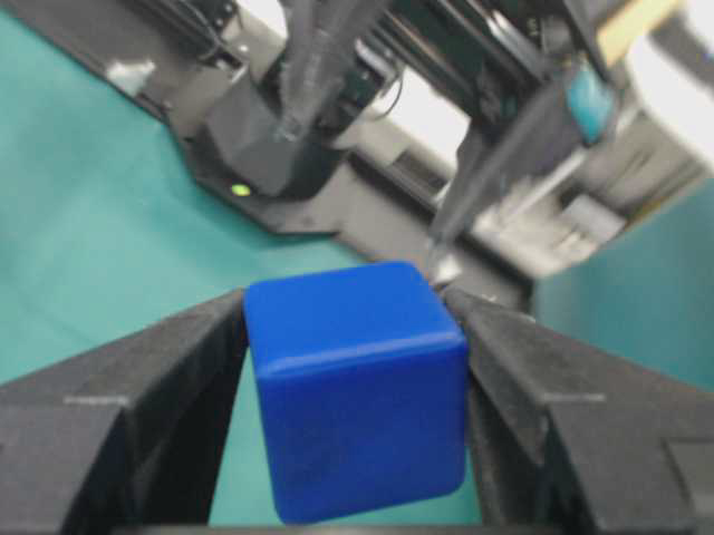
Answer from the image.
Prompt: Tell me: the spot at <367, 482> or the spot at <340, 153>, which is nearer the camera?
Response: the spot at <367, 482>

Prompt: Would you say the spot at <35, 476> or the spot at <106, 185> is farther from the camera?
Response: the spot at <106, 185>

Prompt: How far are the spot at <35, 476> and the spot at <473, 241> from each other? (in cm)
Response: 73.3 cm

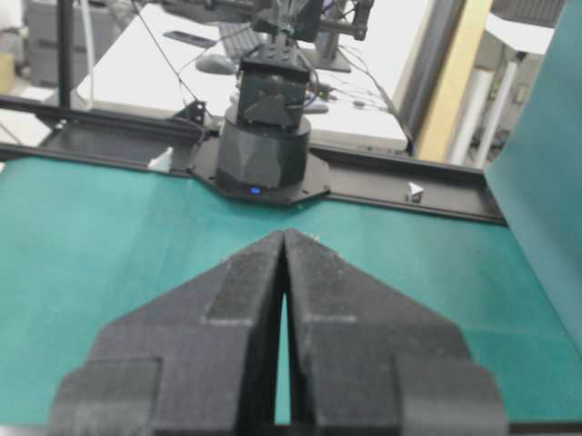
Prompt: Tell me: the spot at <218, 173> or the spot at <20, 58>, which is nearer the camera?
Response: the spot at <218, 173>

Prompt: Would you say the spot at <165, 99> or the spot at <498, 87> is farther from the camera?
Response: the spot at <498, 87>

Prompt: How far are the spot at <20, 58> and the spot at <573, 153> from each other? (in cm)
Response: 307.1 cm

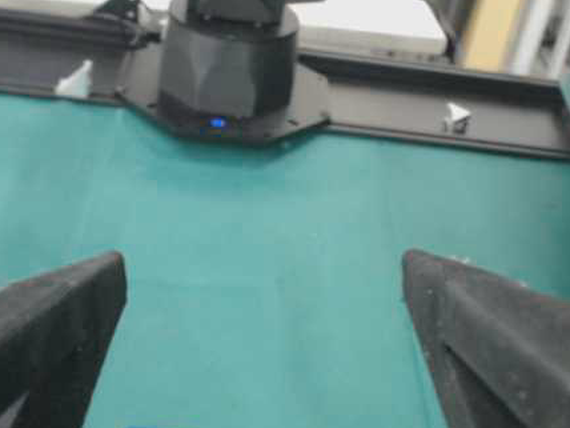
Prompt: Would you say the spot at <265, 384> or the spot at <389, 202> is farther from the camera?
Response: the spot at <389, 202>

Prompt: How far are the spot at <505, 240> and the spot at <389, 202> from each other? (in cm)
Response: 9.6 cm

